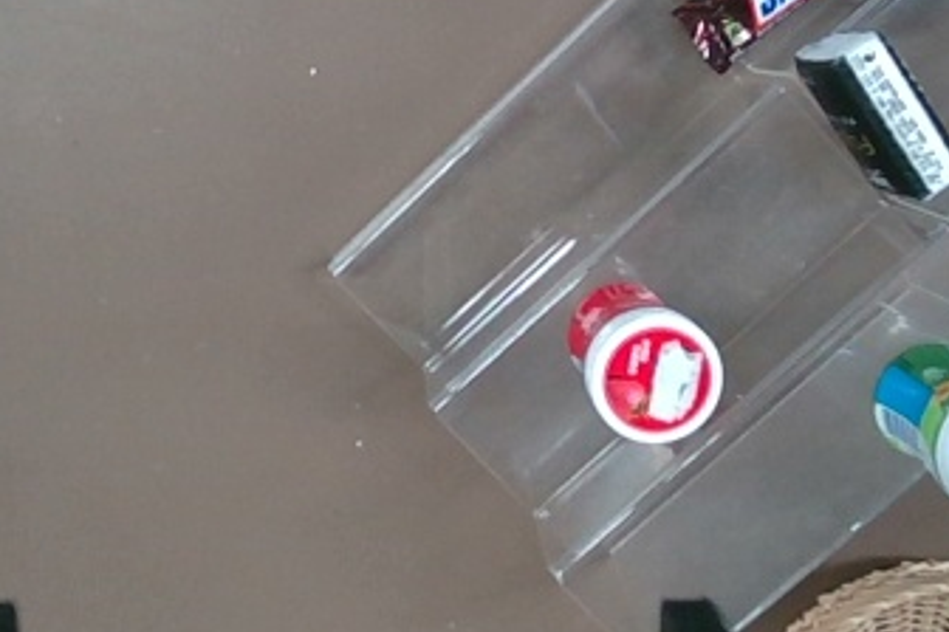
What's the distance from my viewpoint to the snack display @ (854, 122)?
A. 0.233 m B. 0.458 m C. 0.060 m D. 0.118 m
B
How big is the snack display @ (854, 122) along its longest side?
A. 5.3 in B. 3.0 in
B
